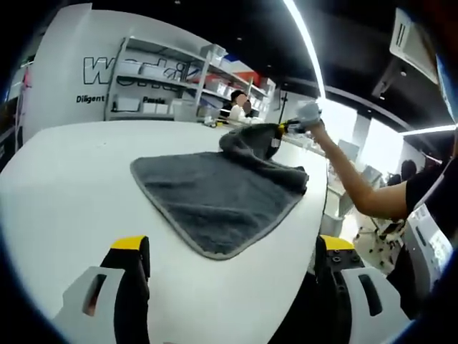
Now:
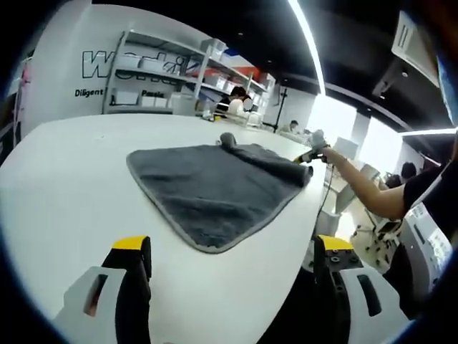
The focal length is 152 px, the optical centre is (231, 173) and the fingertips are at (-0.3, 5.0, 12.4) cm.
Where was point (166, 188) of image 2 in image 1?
[170, 195]
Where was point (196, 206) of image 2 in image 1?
[202, 213]
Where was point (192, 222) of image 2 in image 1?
[198, 229]
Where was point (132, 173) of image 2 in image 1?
[136, 180]
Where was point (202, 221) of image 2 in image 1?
[208, 228]
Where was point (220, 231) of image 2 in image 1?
[227, 237]
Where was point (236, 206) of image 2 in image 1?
[241, 213]
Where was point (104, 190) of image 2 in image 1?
[108, 198]
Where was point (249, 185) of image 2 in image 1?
[253, 192]
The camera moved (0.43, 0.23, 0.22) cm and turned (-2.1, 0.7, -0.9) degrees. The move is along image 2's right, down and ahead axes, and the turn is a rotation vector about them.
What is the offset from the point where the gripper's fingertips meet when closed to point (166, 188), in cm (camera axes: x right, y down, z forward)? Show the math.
Match in image 1: (170, 195)
Lens distortion: small
Without the rotation = (170, 195) rotated by (2.1, -0.7, 0.9) degrees = (168, 188)
Parallax in x = 168 - 166 = 2 px, too small to triangulate
Depth by eye ≈ 22.9 cm
Right of the camera ≈ -10.5 cm
Down from the camera ≈ 2.5 cm
From the fingertips = (right, down, depth) - fingertips = (-10.5, 2.5, 22.9) - (-0.3, 5.0, 12.4) = (-10.2, -2.5, 10.5) cm
Is that point where the fingertips would close? no
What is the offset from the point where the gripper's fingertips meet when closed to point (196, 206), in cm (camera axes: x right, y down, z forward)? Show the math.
Match in image 1: (202, 213)
Lens distortion: small
Without the rotation = (202, 213) rotated by (2.1, -0.7, 0.9) degrees = (200, 207)
Parallax in x = 200 - 196 = 4 px, too small to triangulate
Depth by eye ≈ 21.0 cm
Right of the camera ≈ -5.0 cm
Down from the camera ≈ 4.7 cm
From the fingertips = (right, down, depth) - fingertips = (-5.0, 4.7, 21.0) - (-0.3, 5.0, 12.4) = (-4.7, -0.3, 8.6) cm
Is that point where the fingertips would close? no
